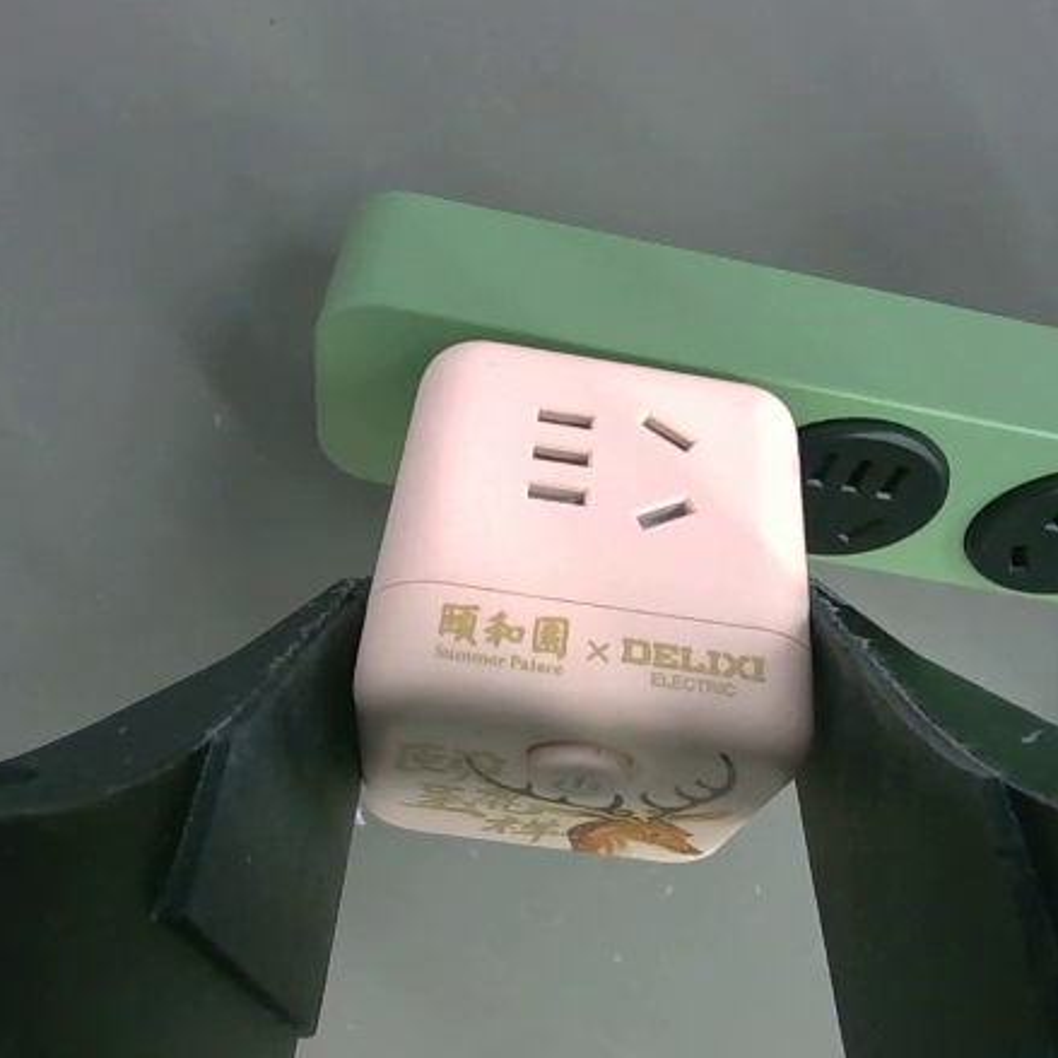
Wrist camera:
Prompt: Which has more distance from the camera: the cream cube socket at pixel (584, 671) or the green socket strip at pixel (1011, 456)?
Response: the green socket strip

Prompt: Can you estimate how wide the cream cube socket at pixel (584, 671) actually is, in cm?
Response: 5.4 cm

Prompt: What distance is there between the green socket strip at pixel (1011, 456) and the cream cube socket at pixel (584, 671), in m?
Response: 0.092 m

